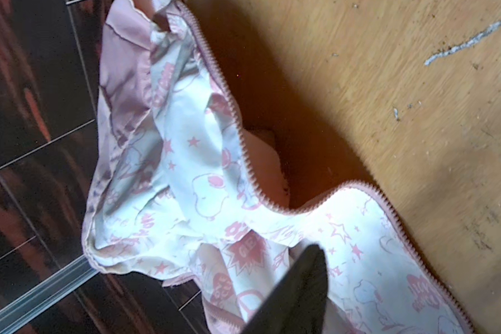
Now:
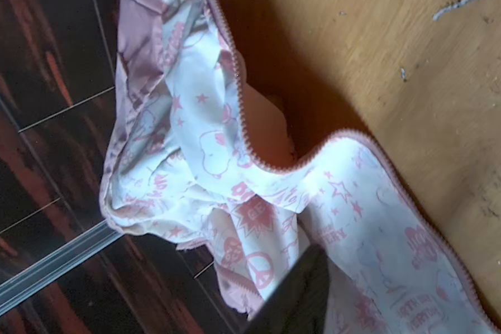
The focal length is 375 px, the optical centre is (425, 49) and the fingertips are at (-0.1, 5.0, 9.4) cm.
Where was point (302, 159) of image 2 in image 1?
[305, 204]
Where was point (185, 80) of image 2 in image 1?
[176, 123]
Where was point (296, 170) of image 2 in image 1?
[298, 213]
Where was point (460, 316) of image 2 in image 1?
out of view
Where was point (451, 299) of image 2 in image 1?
out of view
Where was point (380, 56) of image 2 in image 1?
[373, 96]
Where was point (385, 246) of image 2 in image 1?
[385, 288]
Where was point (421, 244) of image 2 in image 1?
[424, 292]
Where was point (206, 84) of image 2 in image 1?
[198, 127]
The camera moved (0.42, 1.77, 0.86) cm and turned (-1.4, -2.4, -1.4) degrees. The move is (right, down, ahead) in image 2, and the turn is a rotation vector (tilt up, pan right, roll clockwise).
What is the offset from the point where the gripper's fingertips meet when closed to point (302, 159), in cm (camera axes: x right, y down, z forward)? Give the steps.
Same point in image 1: (305, 204)
Lens distortion: small, but non-square pixels can throw off triangulation
Depth by eye ≈ 28.1 cm
Right of the camera ≈ -9.3 cm
Down from the camera ≈ 7.7 cm
From the fingertips = (right, down, depth) - fingertips = (-9.3, 7.7, 28.1) - (-0.1, 5.0, 9.4) = (-9.2, 2.7, 18.7) cm
Between the fingers? no
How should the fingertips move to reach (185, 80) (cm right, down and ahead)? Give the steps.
Same point in image 1: (176, 123)
Lens distortion: small, but non-square pixels can throw off triangulation
Depth by eye ≈ 27.1 cm
Right of the camera ≈ -17.4 cm
Down from the camera ≈ 2.1 cm
From the fingertips = (right, down, depth) - fingertips = (-17.4, 2.1, 27.1) - (-0.1, 5.0, 9.4) = (-17.3, -2.9, 17.7) cm
Between the fingers? no
